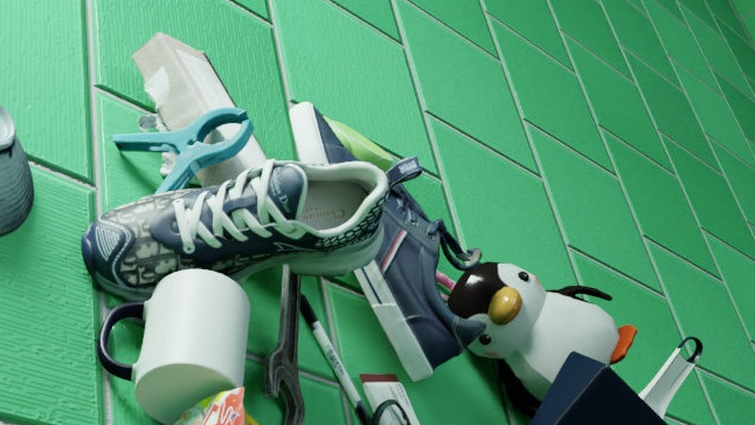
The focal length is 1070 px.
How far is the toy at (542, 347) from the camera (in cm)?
116.9
